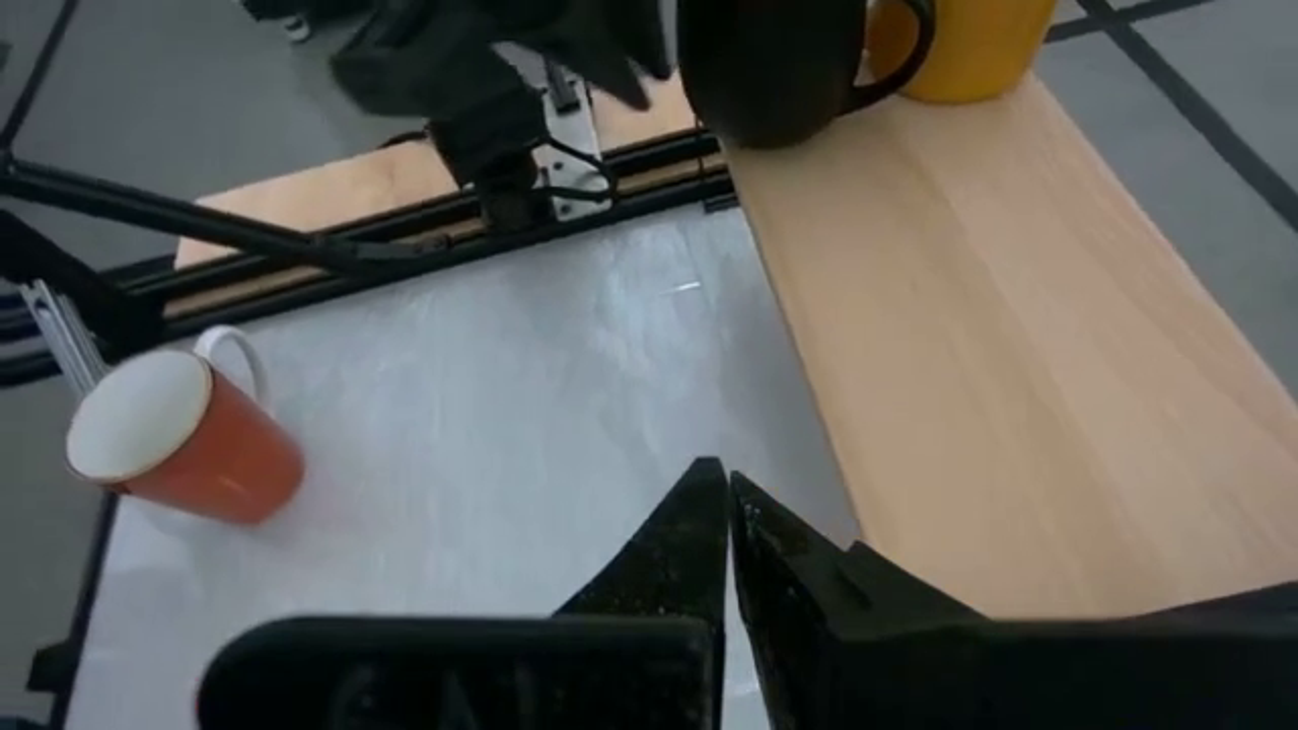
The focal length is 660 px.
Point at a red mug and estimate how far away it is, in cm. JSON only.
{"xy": [177, 443], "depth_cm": 39.1}
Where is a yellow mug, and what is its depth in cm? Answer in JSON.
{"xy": [988, 39], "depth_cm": 35.9}
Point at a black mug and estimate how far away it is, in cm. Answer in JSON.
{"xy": [767, 49], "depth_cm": 32.6}
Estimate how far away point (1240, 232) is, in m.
1.42
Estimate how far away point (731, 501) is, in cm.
8.9
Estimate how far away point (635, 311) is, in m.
0.54
